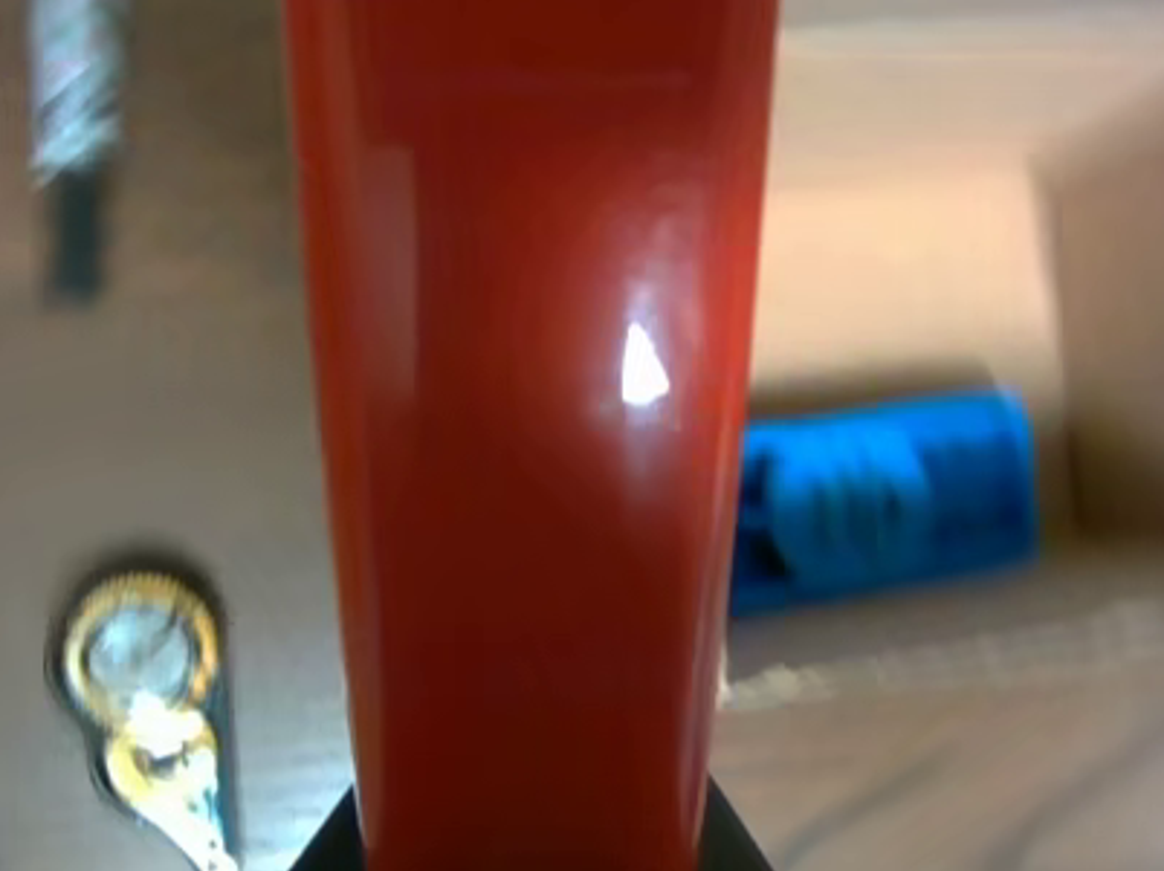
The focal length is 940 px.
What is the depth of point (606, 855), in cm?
6.1
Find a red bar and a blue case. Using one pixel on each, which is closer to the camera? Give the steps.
Red bar: pixel (537, 99), depth ≈ 4.7 cm
Blue case: pixel (890, 502), depth ≈ 28.2 cm
Comparison: 4.7 < 28.2
Answer: red bar
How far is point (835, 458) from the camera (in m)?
0.276
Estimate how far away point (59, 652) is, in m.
0.260
